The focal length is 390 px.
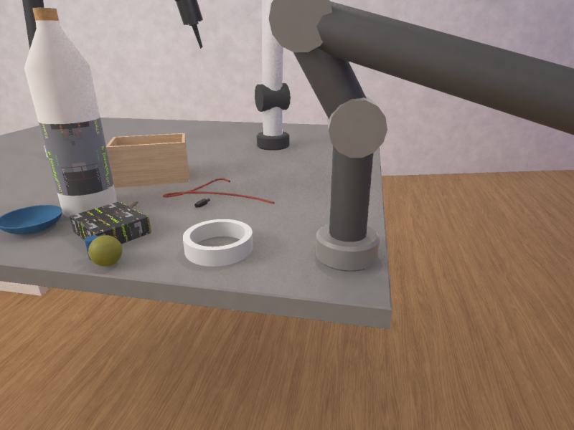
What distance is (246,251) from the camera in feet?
1.70

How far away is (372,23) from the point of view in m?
0.36

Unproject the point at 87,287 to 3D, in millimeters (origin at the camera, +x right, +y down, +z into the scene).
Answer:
(-256, 93, 496)

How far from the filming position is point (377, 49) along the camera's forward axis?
361mm

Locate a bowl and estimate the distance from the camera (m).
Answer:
[30,218], 0.626 m

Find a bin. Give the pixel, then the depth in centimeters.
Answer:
(148, 160), 76.8 centimeters

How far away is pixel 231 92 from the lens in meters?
2.76

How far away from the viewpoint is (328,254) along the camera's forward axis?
48.6cm

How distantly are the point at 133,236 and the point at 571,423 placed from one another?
1.28 m

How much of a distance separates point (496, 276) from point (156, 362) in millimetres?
1499

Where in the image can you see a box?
(111,222)

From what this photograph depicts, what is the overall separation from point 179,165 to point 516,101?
0.62m

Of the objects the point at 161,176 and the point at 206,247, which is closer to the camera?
the point at 206,247

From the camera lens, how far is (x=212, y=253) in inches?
19.39

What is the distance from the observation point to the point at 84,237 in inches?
22.20

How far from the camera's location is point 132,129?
1299mm

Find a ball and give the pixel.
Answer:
[105, 251]

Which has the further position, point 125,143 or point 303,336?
point 303,336

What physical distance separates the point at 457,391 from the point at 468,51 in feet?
3.82

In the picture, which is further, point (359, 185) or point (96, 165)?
point (96, 165)

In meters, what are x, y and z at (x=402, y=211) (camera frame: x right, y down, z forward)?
(0.737, -0.021, 2.458)
